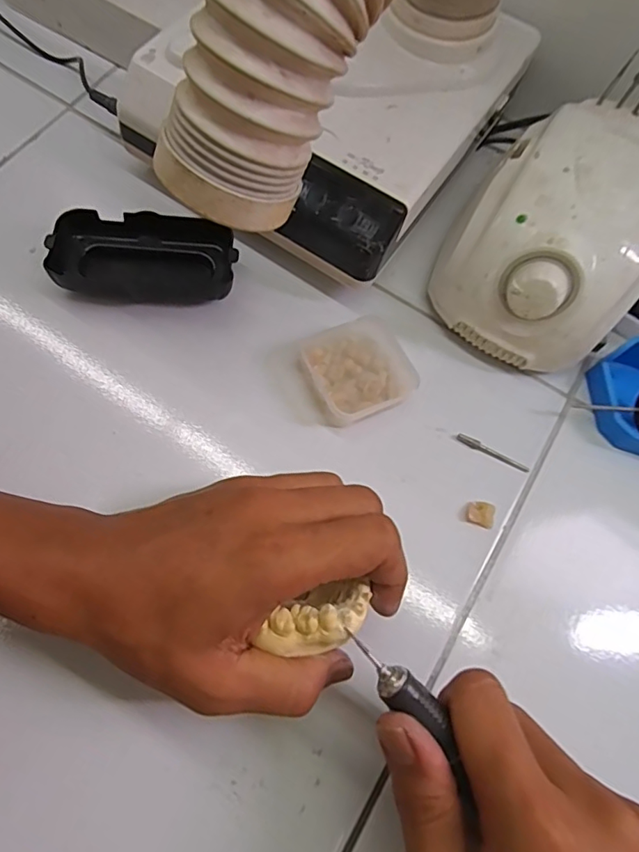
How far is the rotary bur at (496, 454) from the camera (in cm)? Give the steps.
Edges: (455, 436), (529, 469)
True size ≈ 4.7 cm
Size in pixels = sqrt((529 - 455)^2 + (469 - 436)^2) = 81 px
Focal length ≈ 510 px
Depth = focal length * true size / size in pixels = 510 * 4.7 / 81 = 29.6 cm
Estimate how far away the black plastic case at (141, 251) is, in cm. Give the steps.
Edges: (44, 246), (238, 254)
True size ≈ 12.1 cm
Size in pixels = sqrt((238 - 44)^2 + (254 - 246)^2) = 194 px
Depth = focal length * true size / size in pixels = 510 * 12.1 / 194 = 31.8 cm
